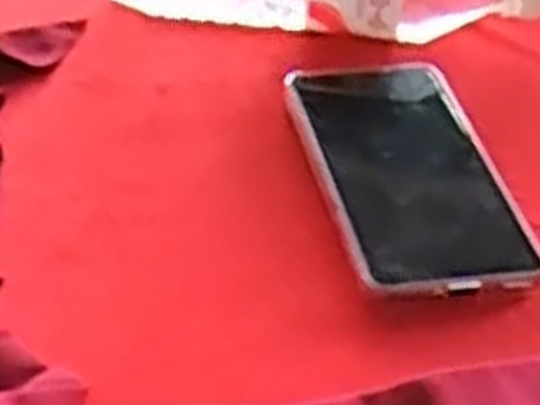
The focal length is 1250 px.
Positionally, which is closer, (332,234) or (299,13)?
(332,234)

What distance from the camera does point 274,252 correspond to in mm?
503

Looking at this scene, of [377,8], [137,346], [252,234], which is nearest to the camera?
[137,346]

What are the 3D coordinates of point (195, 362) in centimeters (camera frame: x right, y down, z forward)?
(-2.8, 5.9, 45.9)

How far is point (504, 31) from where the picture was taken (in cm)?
64.3

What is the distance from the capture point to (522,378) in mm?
410

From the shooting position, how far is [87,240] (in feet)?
1.659

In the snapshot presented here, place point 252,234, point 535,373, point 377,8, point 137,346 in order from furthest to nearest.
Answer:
point 377,8, point 252,234, point 137,346, point 535,373

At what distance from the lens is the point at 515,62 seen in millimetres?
627

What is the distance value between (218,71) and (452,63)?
116 millimetres

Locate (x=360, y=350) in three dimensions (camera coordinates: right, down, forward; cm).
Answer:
(3.4, 5.5, 46.6)

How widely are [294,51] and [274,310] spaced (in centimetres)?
20.3

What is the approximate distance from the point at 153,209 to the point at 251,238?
4.5 cm

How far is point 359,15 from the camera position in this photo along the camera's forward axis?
635mm

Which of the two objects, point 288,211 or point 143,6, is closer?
point 288,211

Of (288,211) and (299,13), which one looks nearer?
(288,211)

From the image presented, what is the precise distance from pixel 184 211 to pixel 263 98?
9.7 cm

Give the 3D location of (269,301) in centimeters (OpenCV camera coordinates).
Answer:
(0.0, 3.8, 48.3)

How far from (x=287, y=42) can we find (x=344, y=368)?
0.237 metres

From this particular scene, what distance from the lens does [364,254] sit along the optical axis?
488 mm

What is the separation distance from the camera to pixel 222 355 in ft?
1.519

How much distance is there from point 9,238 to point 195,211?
7.8cm

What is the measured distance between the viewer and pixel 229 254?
0.504 m
